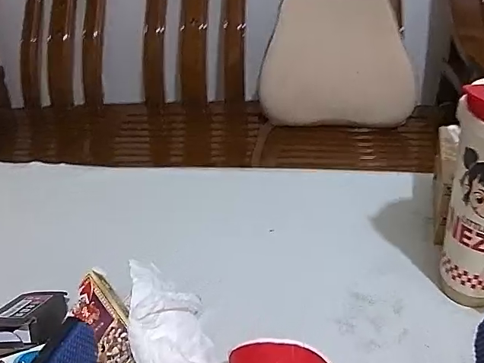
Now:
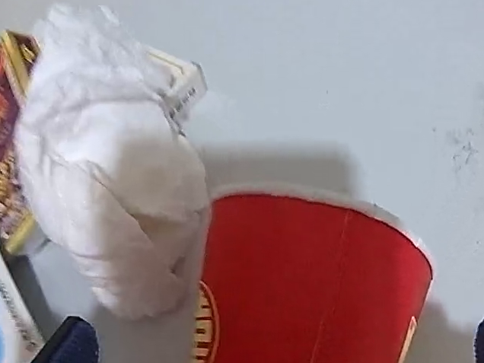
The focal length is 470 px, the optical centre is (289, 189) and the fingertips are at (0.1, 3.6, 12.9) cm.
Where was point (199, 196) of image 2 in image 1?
[213, 359]
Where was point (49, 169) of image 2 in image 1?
[147, 340]
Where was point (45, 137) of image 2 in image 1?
[143, 325]
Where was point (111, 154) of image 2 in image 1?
[175, 334]
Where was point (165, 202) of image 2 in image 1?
[201, 359]
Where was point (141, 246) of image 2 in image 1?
out of view
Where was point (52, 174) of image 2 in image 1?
[149, 343]
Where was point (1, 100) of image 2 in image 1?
[93, 309]
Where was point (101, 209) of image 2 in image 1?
[174, 359]
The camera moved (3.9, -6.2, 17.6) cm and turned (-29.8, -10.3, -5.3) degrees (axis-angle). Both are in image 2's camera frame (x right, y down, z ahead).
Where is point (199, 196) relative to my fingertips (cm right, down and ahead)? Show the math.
In image 1: (213, 359)
Lens distortion: too large to triangulate
Depth by eye ≈ 18.6 cm
Right of the camera = (x − centre x) × depth ÷ focal length = (199 − 289) × 18.6 ÷ 470 = -3.6 cm
Down from the camera = (y − centre y) × depth ÷ focal length = (196 − 189) × 18.6 ÷ 470 = 0.3 cm
Offset = (right, down, depth) − fingertips = (-3.6, 0.3, 18.6) − (0.1, 3.6, 12.9) = (-3.7, -3.3, 5.7) cm
Would the fingertips close on that exact spot? no
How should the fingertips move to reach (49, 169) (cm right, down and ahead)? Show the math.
In image 1: (147, 340)
Lens distortion: significant, but it mostly cancels in the depth
With the camera's turn undone = (147, 340) rotated by (29.8, 10.3, 5.3) degrees = (238, 79)
Disparity in x = 238 − 49 = 189 px
Pixels from centre = 238 − 289 = -51 px
Depth = (focal length × move right − pixels from centre × move ahead) ÷ disparity = (470 × 3.9 − (-51) × 17.6) ÷ 189 = (1833 − (-897.6)) ÷ 189 = 2730.6 ÷ 189 = 14.4 cm
Right of the camera ≈ -8.1 cm
Down from the camera ≈ -0.7 cm
Offset = (right, down, depth) − fingertips = (-8.1, -0.7, 14.4) − (0.1, 3.6, 12.9) = (-8.2, -4.3, 1.5) cm
Would the fingertips close on that exact spot? no
